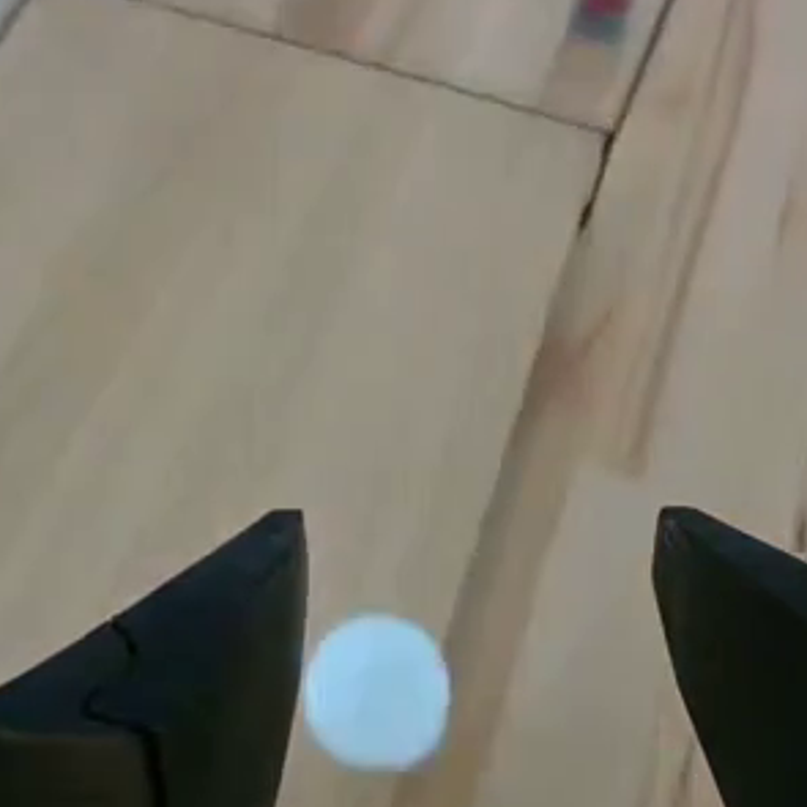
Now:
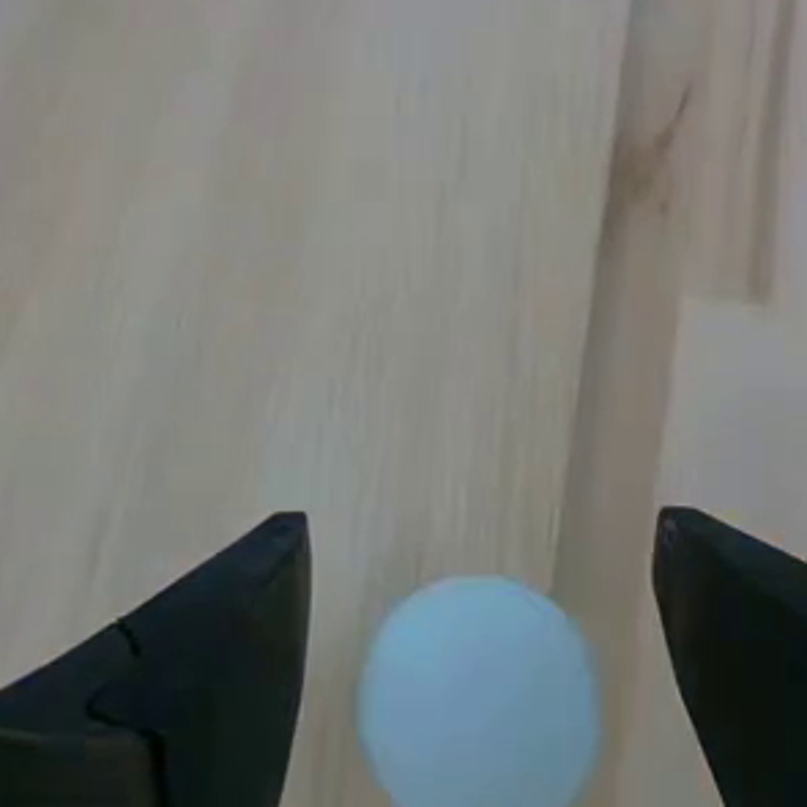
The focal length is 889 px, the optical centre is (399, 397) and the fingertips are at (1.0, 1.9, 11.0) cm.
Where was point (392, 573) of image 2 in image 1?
[328, 621]
